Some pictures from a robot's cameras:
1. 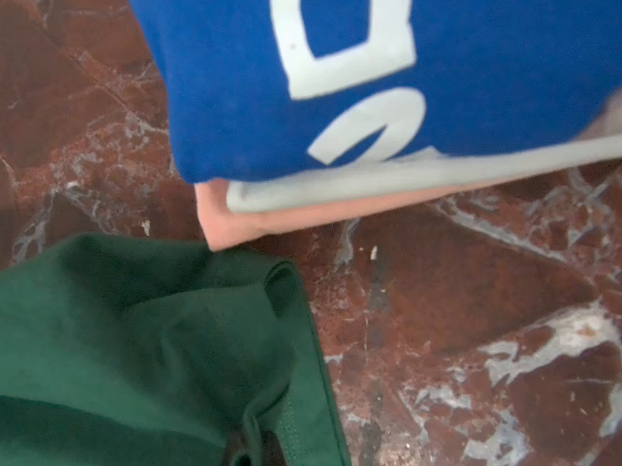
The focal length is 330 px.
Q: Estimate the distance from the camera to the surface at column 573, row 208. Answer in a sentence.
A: The camera is separated from the surface at column 573, row 208 by 0.156 m.
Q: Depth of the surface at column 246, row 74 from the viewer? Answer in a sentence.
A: The distance from the camera to the surface at column 246, row 74 comes out to 0.074 m.
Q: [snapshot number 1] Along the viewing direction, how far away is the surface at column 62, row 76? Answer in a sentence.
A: The surface at column 62, row 76 is at a depth of 0.139 m.
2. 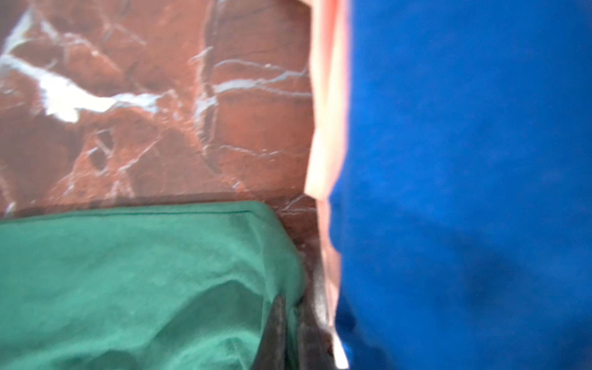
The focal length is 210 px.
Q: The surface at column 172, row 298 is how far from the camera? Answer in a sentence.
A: The surface at column 172, row 298 is at a depth of 0.121 m.
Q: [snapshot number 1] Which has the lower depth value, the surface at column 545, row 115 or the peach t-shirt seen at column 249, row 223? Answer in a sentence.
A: Depth-wise, of the surface at column 545, row 115 and the peach t-shirt seen at column 249, row 223, the nearer is the surface at column 545, row 115.
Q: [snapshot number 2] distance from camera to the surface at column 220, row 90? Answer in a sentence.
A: Relative to the camera, the surface at column 220, row 90 sits at a depth of 0.108 m.
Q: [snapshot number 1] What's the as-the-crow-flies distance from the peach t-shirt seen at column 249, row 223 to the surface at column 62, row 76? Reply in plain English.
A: Straight-line distance, the peach t-shirt seen at column 249, row 223 to the surface at column 62, row 76: 0.113 m.
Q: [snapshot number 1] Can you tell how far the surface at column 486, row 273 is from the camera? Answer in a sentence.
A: The surface at column 486, row 273 appears at a camera distance of 0.153 m.
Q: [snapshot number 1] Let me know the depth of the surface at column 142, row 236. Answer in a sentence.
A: Along the camera's viewing axis, the surface at column 142, row 236 is 0.141 m out.
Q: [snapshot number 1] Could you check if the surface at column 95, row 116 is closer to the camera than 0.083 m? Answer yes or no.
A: No
